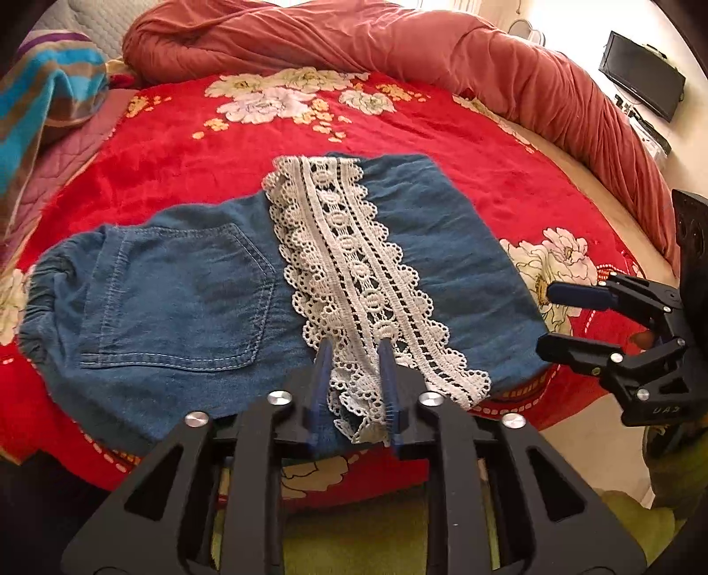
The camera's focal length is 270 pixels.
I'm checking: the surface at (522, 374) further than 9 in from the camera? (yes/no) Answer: no
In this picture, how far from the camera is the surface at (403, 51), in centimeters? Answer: It's roughly 46.9 cm from the lens.
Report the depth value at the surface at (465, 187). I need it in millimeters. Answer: Somewhere near 274 mm.
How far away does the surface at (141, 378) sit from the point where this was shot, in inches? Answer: Its depth is about 3.5 in.
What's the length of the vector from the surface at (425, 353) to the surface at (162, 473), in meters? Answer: Around 0.130 m, point to point.
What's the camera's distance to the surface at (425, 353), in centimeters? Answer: 13.9 cm from the camera.
